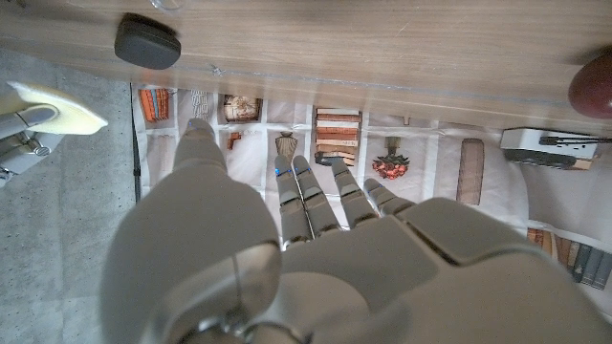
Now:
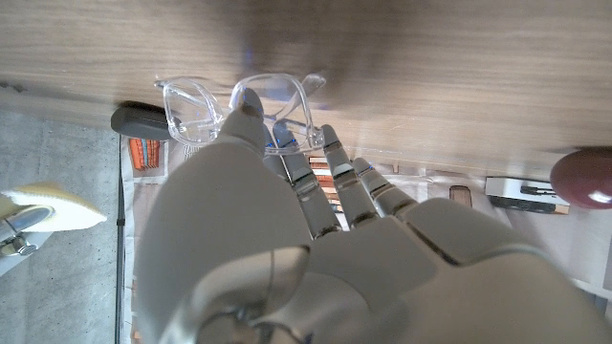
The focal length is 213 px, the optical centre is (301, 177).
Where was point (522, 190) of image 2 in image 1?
[541, 141]
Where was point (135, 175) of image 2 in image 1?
[147, 127]
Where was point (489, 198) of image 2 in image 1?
[503, 151]
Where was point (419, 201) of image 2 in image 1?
[428, 154]
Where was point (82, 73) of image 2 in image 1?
out of view
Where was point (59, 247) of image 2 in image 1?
[84, 192]
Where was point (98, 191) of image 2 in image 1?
[113, 142]
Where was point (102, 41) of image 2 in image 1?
out of view
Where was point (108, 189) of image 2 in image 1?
[123, 141]
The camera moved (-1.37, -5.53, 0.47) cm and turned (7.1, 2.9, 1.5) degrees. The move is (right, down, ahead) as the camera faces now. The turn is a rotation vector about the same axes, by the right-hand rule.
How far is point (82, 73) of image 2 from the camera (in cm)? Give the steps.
Match in image 1: out of view, so can't triangulate
Depth ~ 17.6 cm
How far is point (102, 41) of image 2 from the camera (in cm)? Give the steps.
Match in image 1: out of view, so can't triangulate
Depth ~ 11.7 cm
